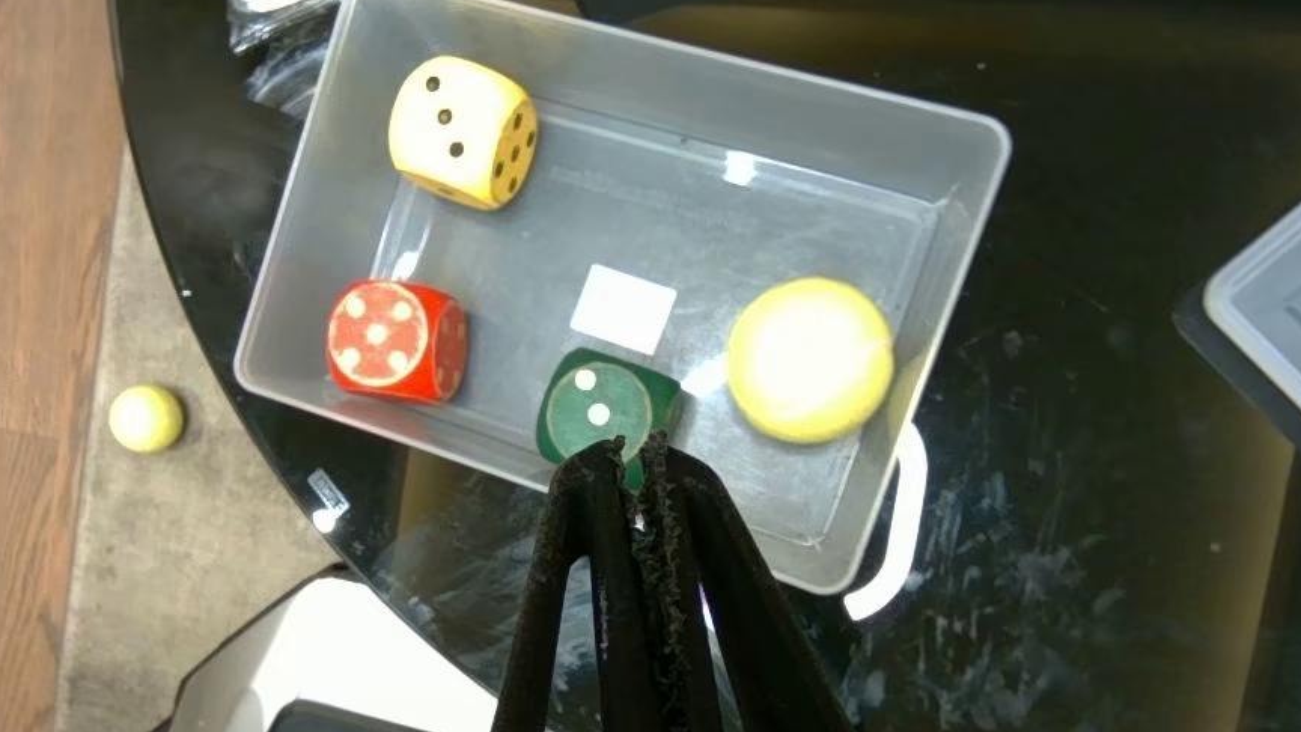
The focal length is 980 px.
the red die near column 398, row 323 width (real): 6.1 centimetres
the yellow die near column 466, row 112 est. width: 6.3 centimetres
